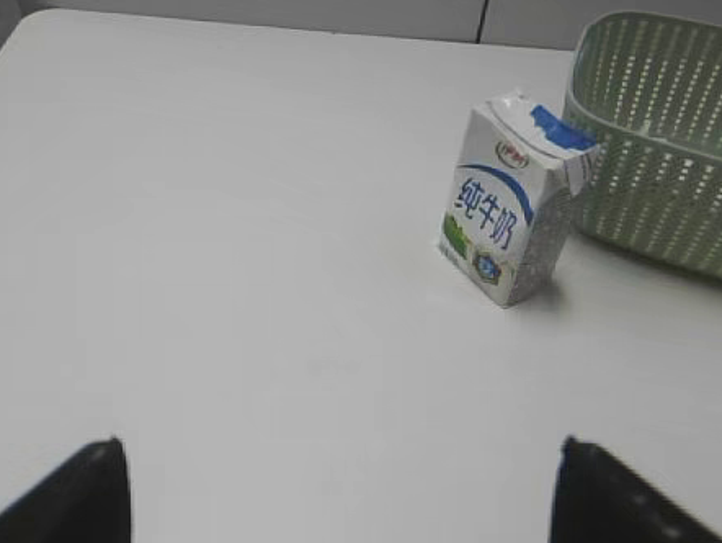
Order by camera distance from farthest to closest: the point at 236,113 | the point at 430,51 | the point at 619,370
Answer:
the point at 430,51 > the point at 236,113 > the point at 619,370

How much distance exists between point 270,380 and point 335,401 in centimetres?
3.8

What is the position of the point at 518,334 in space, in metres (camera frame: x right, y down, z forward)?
(0.092, 0.037, 0.475)

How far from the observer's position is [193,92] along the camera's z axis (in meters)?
0.627

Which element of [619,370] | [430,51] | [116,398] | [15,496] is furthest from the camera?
[430,51]

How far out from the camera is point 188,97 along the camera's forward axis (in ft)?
2.036

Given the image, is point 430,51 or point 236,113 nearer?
point 236,113

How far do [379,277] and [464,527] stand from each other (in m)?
0.170

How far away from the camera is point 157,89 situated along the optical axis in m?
0.626

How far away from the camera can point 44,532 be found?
0.088 m

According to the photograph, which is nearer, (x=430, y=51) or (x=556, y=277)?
(x=556, y=277)

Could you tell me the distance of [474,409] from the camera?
43.2 centimetres

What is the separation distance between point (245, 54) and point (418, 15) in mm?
158

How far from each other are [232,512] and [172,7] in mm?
491

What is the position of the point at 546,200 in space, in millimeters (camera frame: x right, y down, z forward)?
(98, -38, 431)

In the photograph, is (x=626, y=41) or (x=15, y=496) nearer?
(x=15, y=496)

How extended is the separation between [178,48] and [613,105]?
350mm

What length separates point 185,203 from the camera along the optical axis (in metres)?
0.533

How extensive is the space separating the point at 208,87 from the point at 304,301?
9.54 inches

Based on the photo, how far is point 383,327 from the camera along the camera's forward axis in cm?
46.8

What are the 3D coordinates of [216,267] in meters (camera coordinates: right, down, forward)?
(-0.090, -0.003, 0.493)

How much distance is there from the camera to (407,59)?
0.689m

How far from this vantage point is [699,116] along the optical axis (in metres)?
0.601
